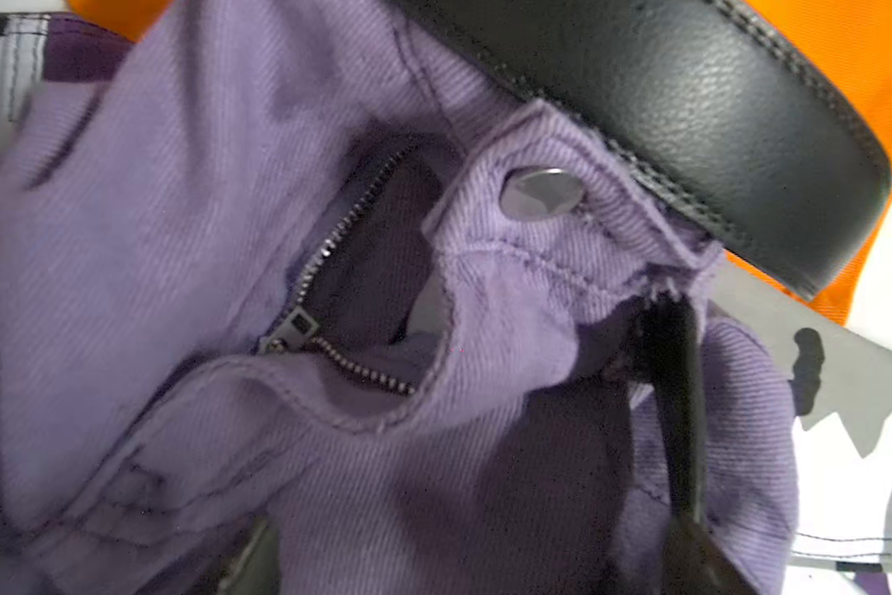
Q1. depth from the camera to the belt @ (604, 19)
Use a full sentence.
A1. The belt @ (604, 19) sits 80 mm from the camera.

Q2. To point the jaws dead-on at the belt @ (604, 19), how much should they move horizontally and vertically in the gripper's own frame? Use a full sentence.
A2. The horizontal and vertical correction to target the belt @ (604, 19) is 20 mm right and 76 mm up.

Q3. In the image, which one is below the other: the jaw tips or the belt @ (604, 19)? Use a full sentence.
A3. In the image, the jaw tips are below the belt @ (604, 19).

